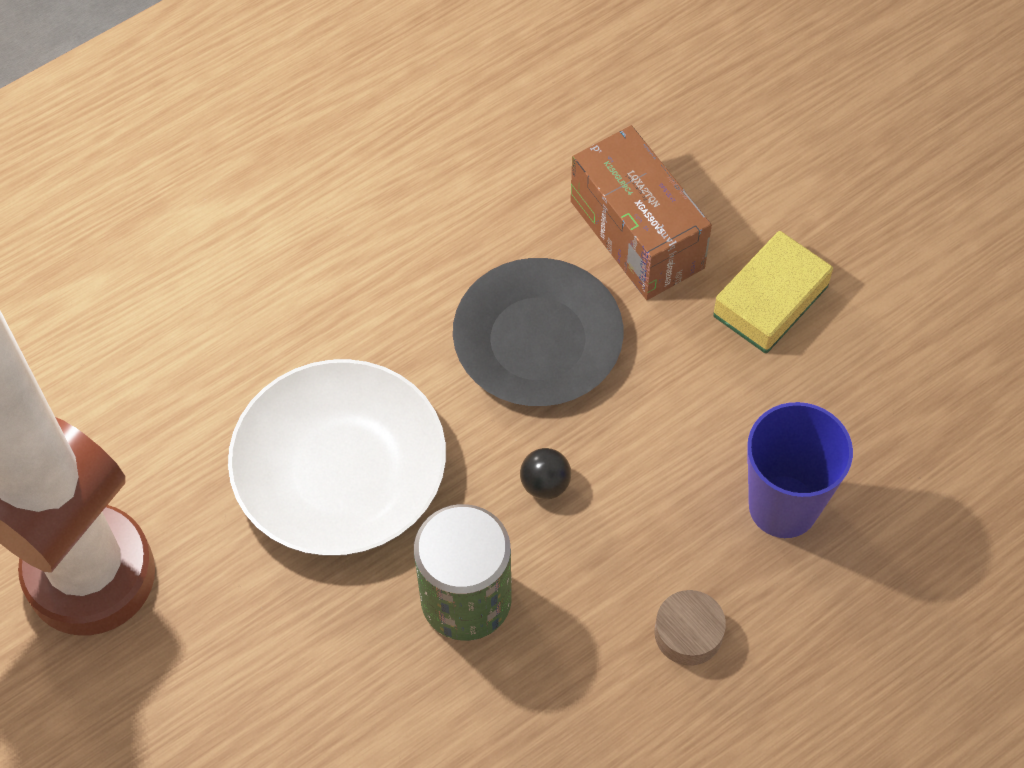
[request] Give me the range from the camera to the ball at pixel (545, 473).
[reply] 5.0 ft.
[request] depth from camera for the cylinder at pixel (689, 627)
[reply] 4.9 ft.
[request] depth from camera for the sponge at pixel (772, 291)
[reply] 5.3 ft.
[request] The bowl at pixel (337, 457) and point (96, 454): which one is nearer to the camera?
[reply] Point (96, 454).
